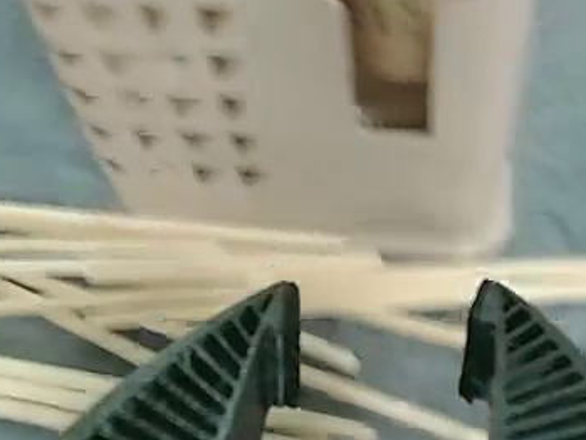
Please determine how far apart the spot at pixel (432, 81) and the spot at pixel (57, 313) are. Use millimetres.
143 millimetres
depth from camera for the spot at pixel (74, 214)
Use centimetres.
27.6 centimetres
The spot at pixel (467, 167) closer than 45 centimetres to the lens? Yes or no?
yes
